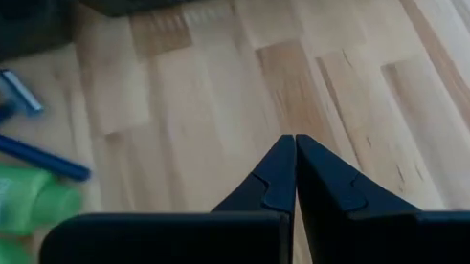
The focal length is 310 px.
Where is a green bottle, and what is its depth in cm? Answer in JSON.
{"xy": [12, 200], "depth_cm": 17.7}
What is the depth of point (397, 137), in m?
0.22
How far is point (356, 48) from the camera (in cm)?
24.5
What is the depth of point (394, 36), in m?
0.25
